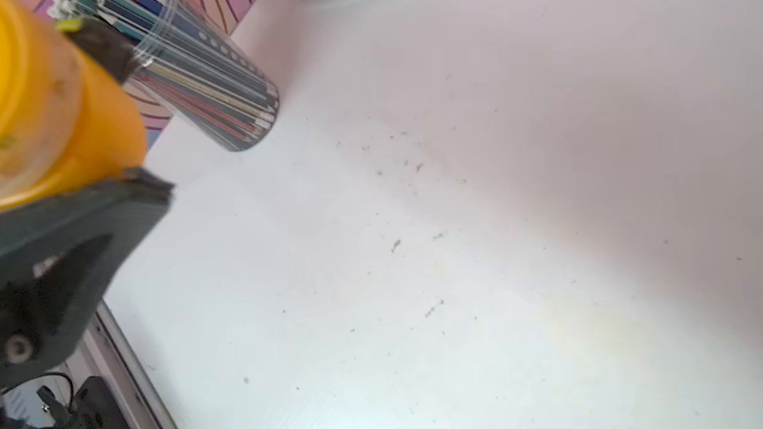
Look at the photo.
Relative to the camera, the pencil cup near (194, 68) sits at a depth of 37 cm.
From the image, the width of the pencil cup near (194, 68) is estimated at 8 cm.
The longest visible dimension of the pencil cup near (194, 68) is 14 cm.
